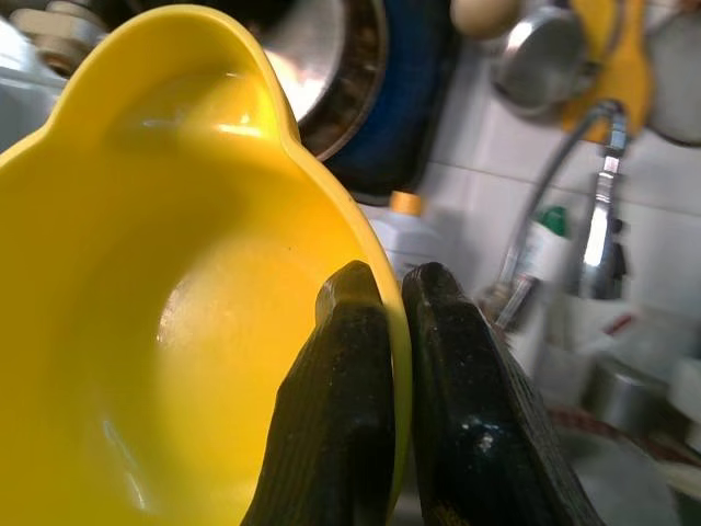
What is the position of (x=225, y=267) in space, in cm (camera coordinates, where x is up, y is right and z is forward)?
(-0.3, -4.1, 14.5)

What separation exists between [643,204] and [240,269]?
62.1 cm

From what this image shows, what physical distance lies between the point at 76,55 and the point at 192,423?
374mm

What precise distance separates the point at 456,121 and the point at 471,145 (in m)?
0.04

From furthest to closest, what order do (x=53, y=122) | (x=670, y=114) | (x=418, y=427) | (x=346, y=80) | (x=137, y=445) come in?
(x=670, y=114) > (x=346, y=80) > (x=137, y=445) > (x=53, y=122) > (x=418, y=427)

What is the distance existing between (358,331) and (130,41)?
3.80 inches

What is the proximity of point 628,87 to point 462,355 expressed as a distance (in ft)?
2.04

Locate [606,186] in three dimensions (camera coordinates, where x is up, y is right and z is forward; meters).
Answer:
(0.064, 0.233, 0.401)

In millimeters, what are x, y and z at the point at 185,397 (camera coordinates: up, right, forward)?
(-46, -54, 145)

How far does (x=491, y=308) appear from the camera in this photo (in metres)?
0.56

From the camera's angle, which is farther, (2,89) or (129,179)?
(2,89)

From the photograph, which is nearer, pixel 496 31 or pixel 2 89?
pixel 496 31

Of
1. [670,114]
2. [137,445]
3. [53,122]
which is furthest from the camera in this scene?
[670,114]

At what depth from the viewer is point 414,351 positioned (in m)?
0.07

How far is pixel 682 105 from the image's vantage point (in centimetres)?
55.4

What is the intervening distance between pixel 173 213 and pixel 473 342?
0.371 feet

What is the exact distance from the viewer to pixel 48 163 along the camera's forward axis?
0.412ft

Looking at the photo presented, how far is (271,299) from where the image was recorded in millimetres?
139

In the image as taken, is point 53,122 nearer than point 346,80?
Yes

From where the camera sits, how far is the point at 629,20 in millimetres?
520

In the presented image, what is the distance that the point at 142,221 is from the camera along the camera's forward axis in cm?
14.5

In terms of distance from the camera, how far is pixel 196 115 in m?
0.13

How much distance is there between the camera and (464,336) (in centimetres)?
6.7
